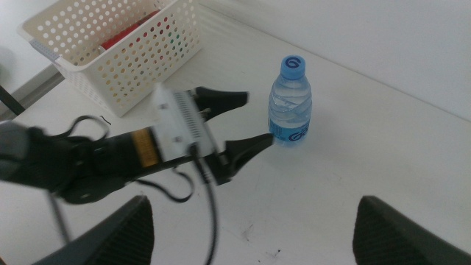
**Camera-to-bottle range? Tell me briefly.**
About 474 mm.

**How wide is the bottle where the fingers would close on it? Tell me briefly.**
I'd estimate 61 mm.

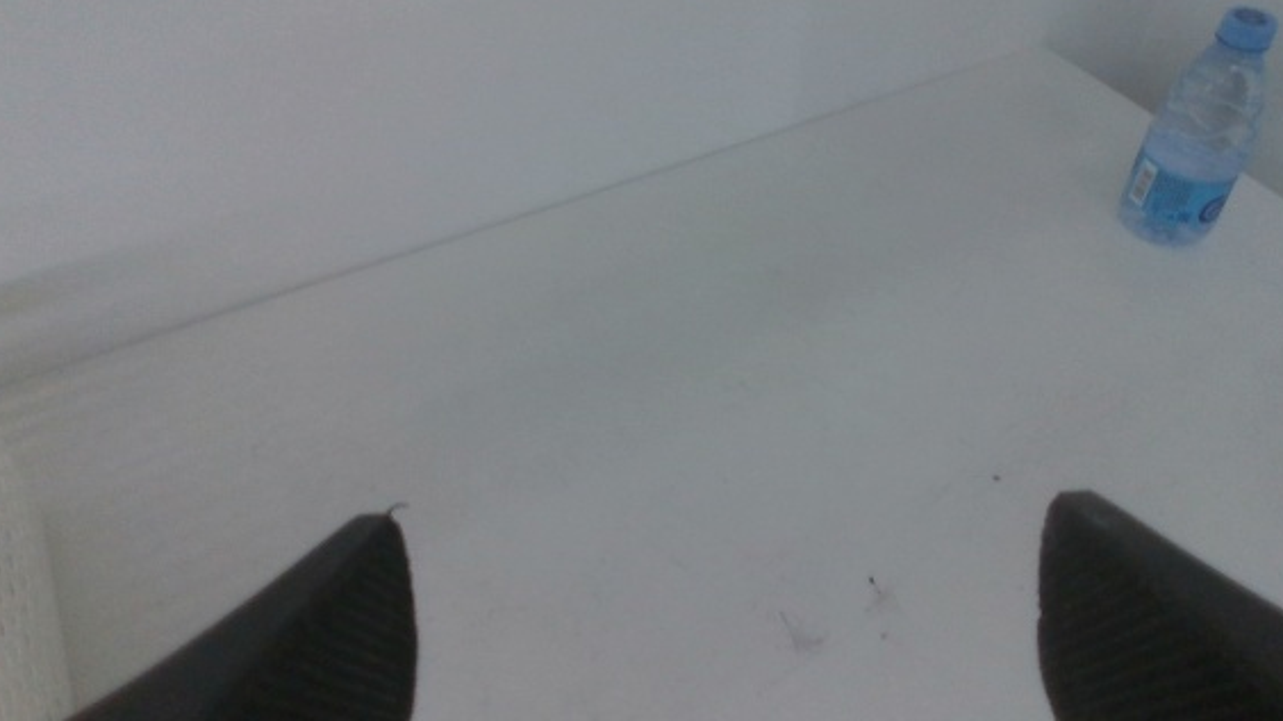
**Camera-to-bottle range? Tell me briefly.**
About 658 mm.

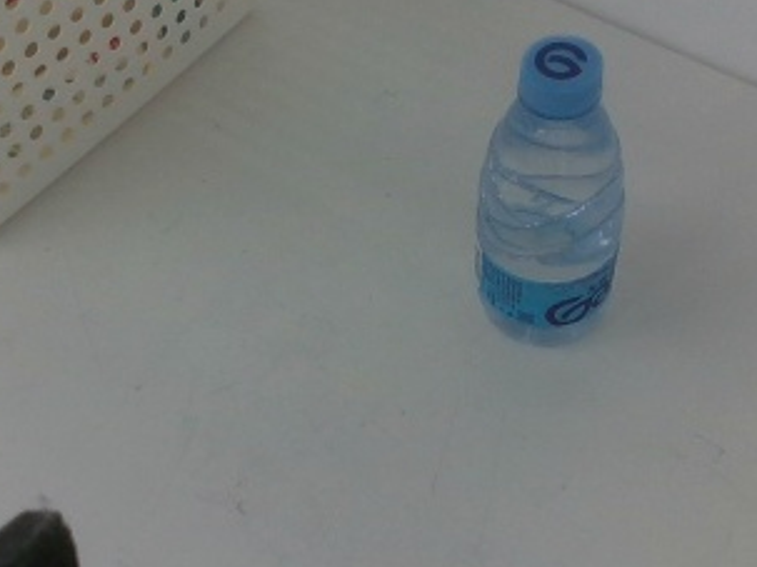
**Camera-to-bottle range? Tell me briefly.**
About 465 mm.

